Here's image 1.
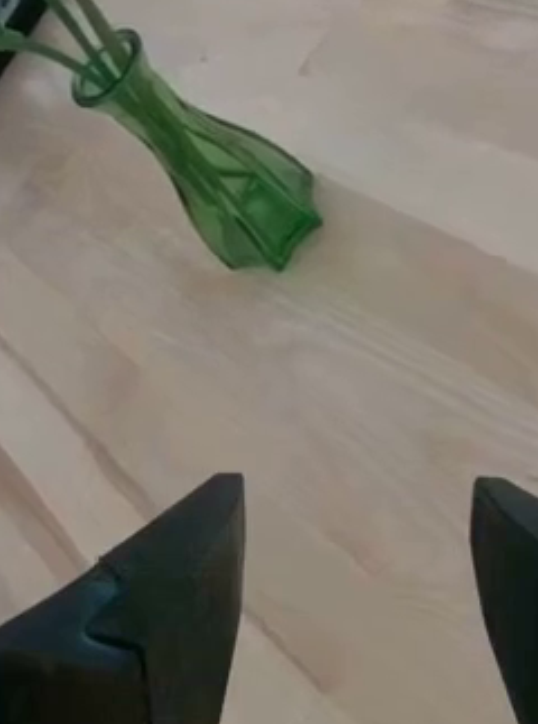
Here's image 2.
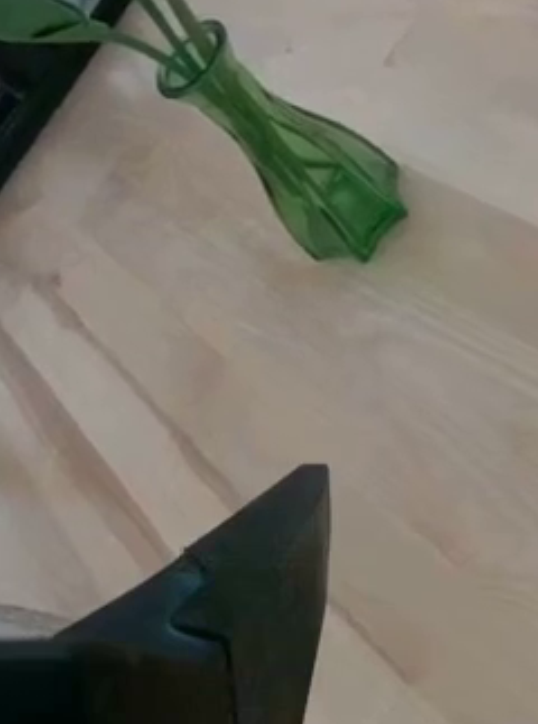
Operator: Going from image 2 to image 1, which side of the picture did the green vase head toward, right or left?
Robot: Left.
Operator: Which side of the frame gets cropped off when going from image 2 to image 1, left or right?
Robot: Left.
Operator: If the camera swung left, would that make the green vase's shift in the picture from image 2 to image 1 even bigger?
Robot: No.
